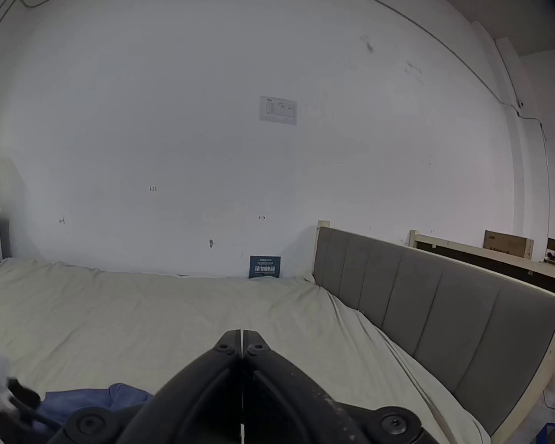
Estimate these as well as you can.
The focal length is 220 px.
[request] Say whether the spot at column 260, row 272 is located less than 730 millimeters from the camera that shot this.
[reply] no
[request] distance from camera to the spot at column 102, row 239? Reply in plain English.
[reply] About 980 millimeters from the camera.
[request] i need the depth for the spot at column 322, row 367
Reply in plain English.
[reply] Estimated at 462 millimeters.
[request] Of the spot at column 192, row 376 and the spot at column 348, row 138, which sits deeper in the scene? Reply in plain English.
[reply] The spot at column 348, row 138 is deeper.
[request] Depth to the spot at column 313, row 203, please. Reply in plain English.
[reply] That's 1282 millimeters.
